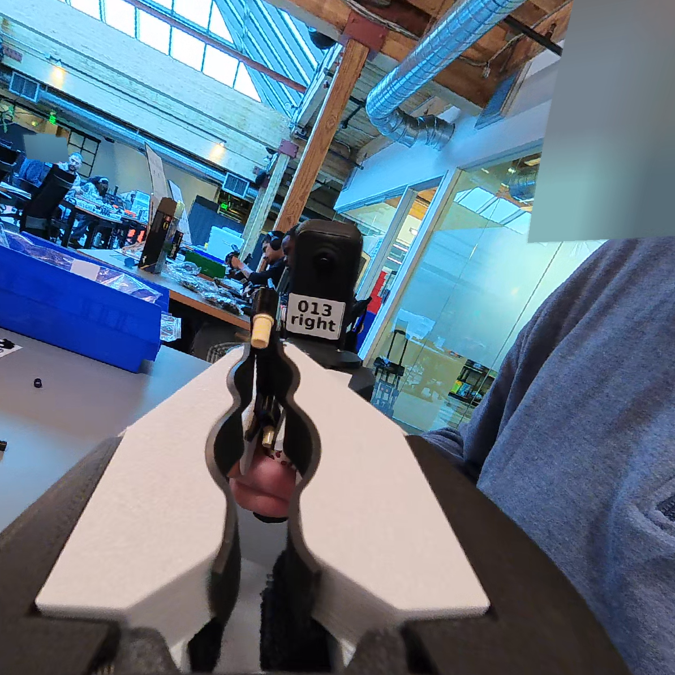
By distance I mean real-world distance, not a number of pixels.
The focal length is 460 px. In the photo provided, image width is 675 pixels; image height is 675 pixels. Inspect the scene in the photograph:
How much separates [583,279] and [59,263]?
0.697 m

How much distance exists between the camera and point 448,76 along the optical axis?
4441mm

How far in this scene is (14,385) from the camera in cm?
40.7

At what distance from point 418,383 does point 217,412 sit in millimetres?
4786

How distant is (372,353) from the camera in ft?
15.524

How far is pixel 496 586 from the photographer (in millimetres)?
66

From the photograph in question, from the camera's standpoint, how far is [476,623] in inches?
2.39

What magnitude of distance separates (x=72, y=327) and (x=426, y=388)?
4449mm

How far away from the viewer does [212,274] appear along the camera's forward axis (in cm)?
301.8

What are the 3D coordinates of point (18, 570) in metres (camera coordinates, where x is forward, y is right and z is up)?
(0.057, -0.047, -0.035)

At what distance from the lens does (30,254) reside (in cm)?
66.6

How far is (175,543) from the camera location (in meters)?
0.065

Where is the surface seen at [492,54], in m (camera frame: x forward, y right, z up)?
(4.418, 1.234, 2.293)

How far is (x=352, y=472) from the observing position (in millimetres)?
84

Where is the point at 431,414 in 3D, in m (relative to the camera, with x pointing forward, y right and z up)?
(4.850, 0.946, -0.843)

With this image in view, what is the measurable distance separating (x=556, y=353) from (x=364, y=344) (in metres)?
4.523
